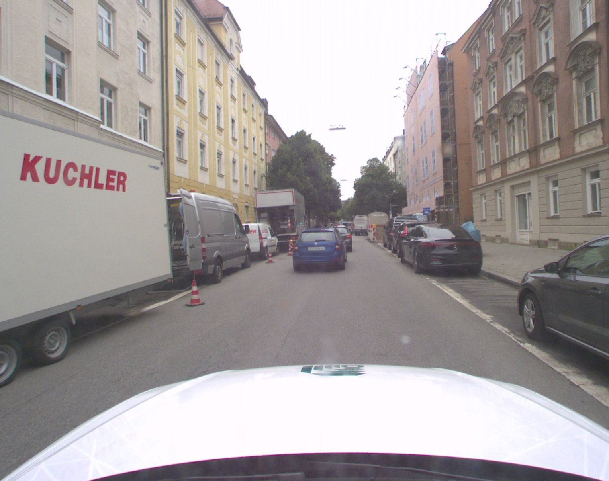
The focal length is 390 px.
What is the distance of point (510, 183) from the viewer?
20.7 meters

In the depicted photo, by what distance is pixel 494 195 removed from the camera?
23.2m

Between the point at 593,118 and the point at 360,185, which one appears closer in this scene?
the point at 593,118

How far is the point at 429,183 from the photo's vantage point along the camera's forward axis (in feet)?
116

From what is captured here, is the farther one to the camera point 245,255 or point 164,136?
point 164,136

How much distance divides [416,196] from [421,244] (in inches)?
1316

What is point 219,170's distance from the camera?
3210 cm

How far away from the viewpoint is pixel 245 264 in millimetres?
14859

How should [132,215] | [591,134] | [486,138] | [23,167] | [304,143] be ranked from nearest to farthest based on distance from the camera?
[23,167] → [132,215] → [591,134] → [486,138] → [304,143]

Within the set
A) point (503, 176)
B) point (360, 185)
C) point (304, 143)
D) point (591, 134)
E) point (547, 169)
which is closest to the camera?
point (591, 134)

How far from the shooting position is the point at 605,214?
42.4 ft

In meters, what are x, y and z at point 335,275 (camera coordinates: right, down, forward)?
(0.95, 1.02, 11.63)

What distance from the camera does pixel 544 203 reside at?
17134mm

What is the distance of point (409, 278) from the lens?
10.5 meters

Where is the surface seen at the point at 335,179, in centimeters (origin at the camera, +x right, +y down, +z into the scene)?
(470, -878, 5545)

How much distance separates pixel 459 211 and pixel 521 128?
482 inches

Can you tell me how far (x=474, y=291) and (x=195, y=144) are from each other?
887 inches

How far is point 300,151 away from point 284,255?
25.9m

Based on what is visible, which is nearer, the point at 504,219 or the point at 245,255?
the point at 245,255

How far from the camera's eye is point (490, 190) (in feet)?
78.0

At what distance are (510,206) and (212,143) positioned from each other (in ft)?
69.6

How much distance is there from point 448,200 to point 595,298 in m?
32.6

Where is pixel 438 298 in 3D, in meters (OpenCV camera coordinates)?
(2.69, 1.13, 7.65)
